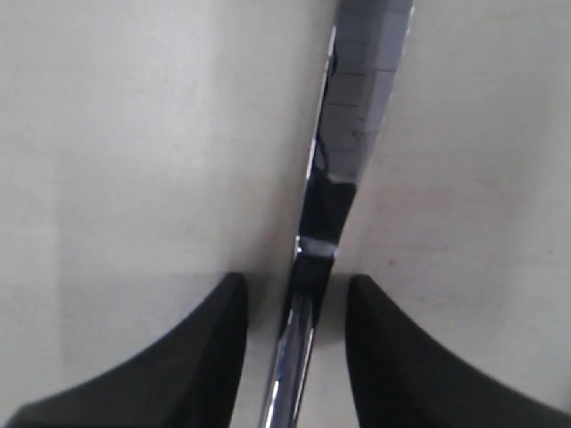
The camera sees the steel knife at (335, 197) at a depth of 11.2 centimeters.
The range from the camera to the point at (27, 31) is 10.2 centimeters.
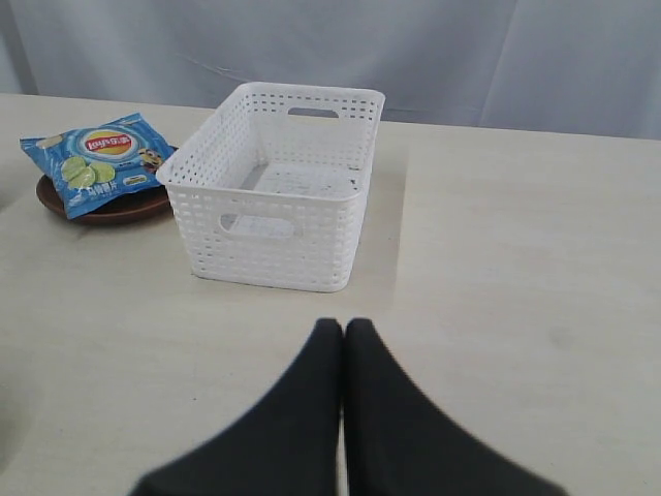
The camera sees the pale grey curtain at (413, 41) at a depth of 93.2 centimeters.
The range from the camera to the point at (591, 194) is 51.5 centimeters.
